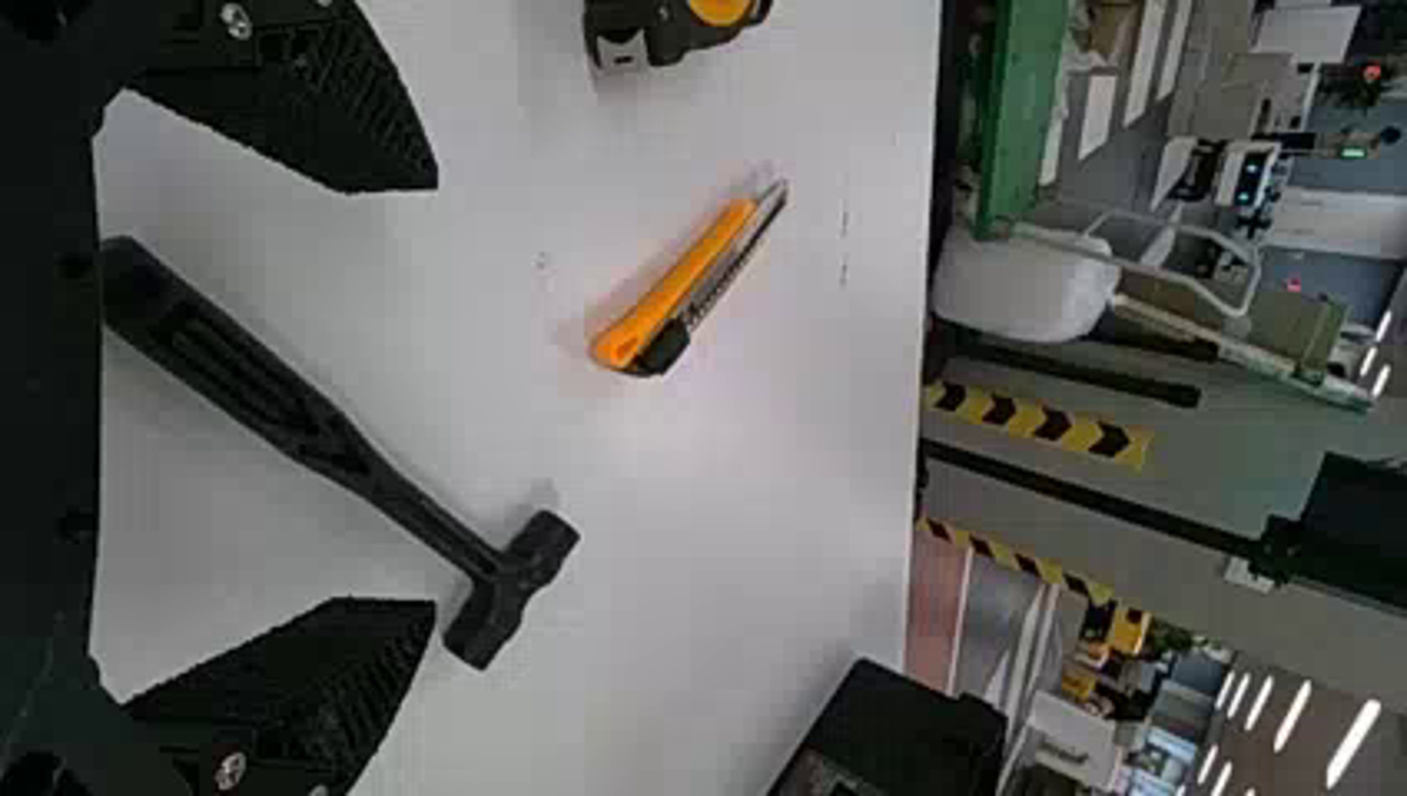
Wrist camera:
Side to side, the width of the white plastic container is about 0.311 meters.
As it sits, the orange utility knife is 0.023 meters tall.
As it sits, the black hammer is 0.025 meters tall.
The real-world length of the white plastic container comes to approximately 0.528 meters.
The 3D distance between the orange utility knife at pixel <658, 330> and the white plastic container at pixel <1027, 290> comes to 2.286 meters.
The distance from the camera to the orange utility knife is 0.337 meters.
